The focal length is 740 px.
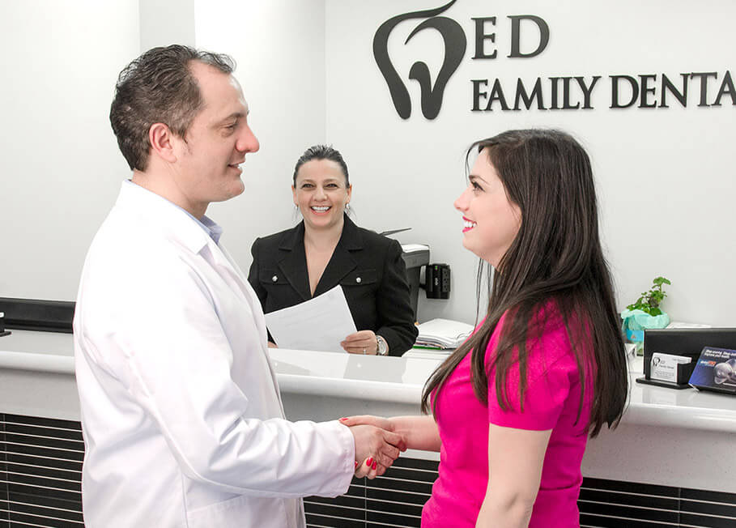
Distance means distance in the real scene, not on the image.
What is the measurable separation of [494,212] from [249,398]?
0.59 metres

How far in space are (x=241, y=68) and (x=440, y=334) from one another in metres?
1.82

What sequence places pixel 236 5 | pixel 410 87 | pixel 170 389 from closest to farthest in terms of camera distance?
pixel 170 389 < pixel 236 5 < pixel 410 87

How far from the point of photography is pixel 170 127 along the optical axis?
4.60 feet

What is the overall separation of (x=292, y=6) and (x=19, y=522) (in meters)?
3.35

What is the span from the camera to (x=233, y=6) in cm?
393

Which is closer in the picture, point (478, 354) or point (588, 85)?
point (478, 354)

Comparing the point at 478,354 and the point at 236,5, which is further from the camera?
the point at 236,5

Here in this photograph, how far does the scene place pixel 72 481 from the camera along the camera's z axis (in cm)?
221

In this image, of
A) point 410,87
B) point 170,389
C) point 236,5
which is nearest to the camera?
point 170,389

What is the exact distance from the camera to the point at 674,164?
4277 mm

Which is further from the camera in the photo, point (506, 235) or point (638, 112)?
point (638, 112)

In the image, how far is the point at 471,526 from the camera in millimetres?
1343

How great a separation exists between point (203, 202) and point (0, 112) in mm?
2073

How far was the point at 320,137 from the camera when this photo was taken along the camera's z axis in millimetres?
4957

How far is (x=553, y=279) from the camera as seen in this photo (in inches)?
49.8

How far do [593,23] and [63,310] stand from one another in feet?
11.2

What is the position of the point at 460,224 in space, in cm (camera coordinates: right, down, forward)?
(60, -25, 477)

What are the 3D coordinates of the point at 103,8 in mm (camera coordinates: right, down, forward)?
(-1276, -1231, 3555)

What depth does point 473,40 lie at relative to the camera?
180 inches

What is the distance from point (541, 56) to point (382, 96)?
104 cm

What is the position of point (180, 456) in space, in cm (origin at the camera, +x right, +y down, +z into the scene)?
(-32, 33, 125)

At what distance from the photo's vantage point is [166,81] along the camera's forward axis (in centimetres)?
140
